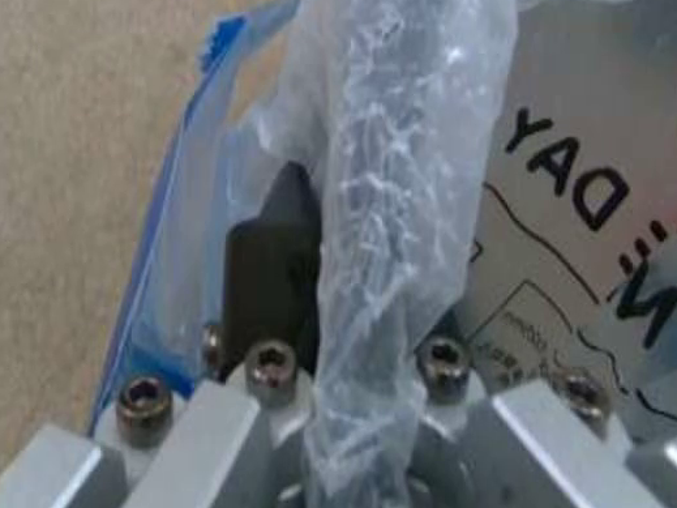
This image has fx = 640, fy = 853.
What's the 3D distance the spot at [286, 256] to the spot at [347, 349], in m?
About 0.034m.
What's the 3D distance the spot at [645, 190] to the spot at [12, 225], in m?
About 0.385m.
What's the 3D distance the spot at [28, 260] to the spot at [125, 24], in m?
About 0.178m.
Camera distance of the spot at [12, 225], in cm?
Close to 42.5cm.
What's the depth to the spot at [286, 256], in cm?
I'd say 12.7cm.
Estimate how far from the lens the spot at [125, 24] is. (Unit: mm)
The depth is 513mm.
